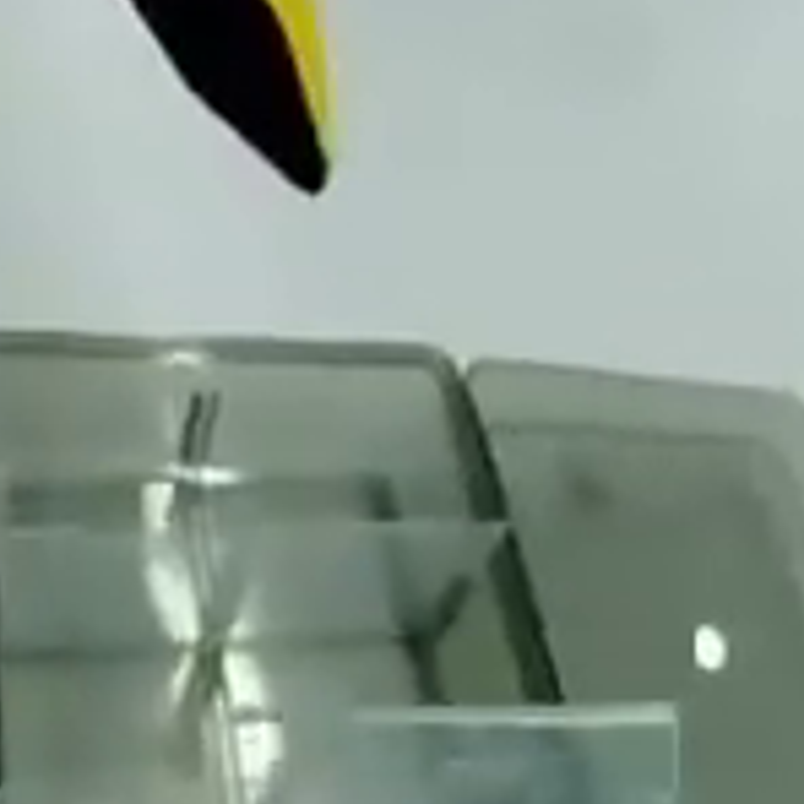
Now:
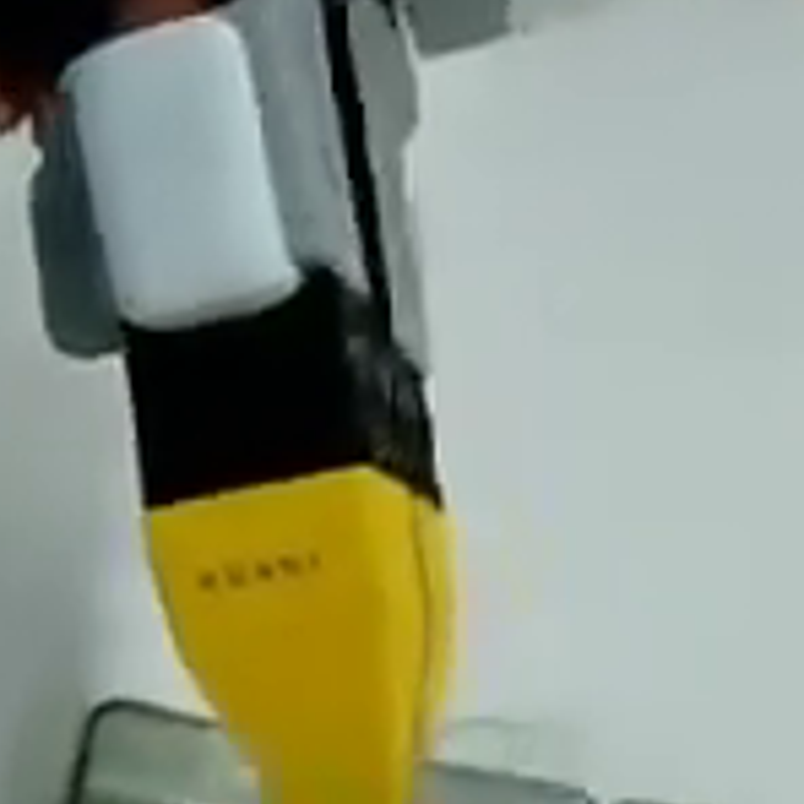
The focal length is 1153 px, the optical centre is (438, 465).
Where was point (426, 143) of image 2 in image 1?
out of view
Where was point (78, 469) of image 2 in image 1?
out of view
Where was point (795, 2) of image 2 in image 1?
out of view
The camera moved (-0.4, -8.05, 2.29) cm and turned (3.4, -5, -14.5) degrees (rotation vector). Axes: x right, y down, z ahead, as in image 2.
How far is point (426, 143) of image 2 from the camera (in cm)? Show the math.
Same point in image 1: out of view, so can't triangulate
Depth by eye ≈ 44.4 cm
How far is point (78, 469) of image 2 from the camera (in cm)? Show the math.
Same point in image 1: out of view, so can't triangulate
Depth by eye ≈ 30.5 cm
